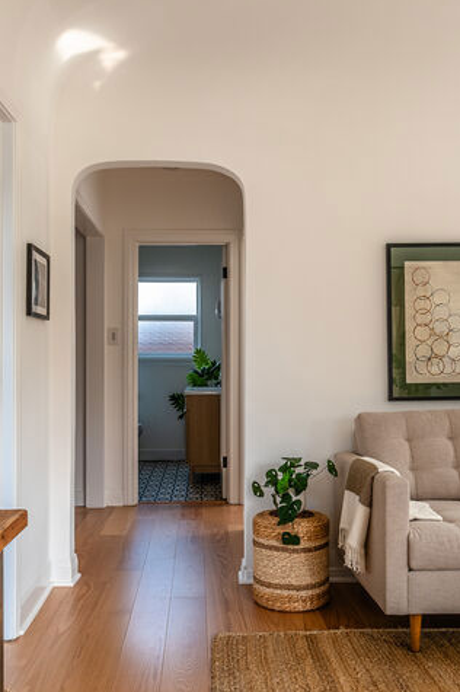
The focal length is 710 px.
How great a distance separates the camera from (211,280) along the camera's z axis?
26.3 feet

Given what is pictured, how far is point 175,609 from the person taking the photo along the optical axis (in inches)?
121

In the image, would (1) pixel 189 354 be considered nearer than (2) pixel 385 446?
No

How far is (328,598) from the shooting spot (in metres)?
3.15

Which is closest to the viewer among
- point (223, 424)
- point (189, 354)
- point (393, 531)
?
point (393, 531)

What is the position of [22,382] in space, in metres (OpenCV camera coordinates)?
(-0.85, 0.15, 2.93)

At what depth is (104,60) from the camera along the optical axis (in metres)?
3.34

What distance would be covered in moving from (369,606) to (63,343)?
75.0 inches

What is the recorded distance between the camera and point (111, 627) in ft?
9.47

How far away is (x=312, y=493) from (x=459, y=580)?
1040mm

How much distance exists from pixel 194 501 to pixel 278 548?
2.40m

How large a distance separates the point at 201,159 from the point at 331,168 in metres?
0.65

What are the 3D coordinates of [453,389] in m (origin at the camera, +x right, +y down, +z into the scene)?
(1.12, 0.22, 3.54)

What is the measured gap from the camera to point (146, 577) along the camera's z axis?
3535mm

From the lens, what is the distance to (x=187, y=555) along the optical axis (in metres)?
3.92

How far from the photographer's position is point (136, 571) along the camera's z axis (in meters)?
3.62

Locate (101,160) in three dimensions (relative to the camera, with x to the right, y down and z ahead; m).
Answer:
(-0.64, -0.91, 3.54)

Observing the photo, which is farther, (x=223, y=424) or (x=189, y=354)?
(x=189, y=354)

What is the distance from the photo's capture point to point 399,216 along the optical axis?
3578 millimetres

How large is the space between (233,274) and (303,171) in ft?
5.87

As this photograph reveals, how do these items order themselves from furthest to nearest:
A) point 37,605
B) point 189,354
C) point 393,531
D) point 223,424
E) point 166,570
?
point 189,354
point 223,424
point 166,570
point 37,605
point 393,531

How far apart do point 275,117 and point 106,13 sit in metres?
0.98

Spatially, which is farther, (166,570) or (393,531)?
(166,570)
